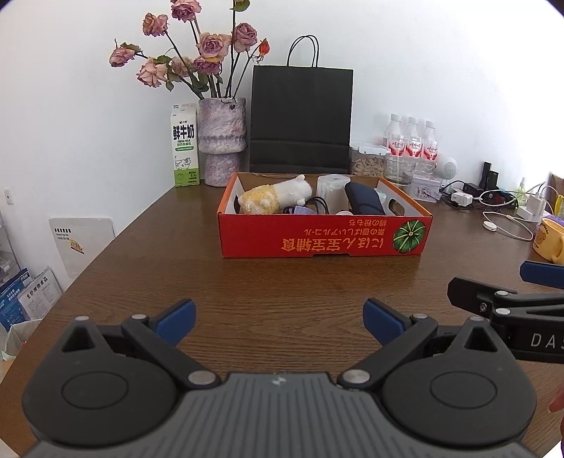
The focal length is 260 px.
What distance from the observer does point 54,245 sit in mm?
945

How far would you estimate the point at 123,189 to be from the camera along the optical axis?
2.690 feet

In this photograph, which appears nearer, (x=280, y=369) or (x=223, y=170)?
(x=280, y=369)

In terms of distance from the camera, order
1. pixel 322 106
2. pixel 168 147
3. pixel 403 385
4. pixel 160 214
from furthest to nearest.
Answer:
pixel 168 147 → pixel 322 106 → pixel 160 214 → pixel 403 385

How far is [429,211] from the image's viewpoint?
59.1 centimetres

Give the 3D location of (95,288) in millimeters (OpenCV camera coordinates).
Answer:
(-259, 73, 299)

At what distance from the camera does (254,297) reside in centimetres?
30.9

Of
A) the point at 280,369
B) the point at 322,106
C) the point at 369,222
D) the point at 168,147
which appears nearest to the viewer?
the point at 280,369

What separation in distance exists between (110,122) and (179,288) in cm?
75.8

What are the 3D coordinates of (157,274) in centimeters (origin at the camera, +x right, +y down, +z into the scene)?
(-17.2, 5.3, 33.8)

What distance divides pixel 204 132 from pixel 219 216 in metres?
0.382

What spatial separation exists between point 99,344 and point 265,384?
0.179 feet

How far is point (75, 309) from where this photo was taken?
257 millimetres

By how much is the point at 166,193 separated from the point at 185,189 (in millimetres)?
56

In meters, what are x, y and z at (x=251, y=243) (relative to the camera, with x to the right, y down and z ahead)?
(-0.040, 0.011, 0.372)

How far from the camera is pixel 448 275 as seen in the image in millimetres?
346

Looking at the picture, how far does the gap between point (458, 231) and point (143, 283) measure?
613mm

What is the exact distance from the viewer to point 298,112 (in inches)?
23.78

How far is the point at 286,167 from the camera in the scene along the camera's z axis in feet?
2.185

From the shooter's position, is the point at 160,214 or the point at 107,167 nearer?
the point at 160,214

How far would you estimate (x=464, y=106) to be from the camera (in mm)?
641

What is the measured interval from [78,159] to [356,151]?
39.03 inches

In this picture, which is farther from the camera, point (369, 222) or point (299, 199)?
point (299, 199)
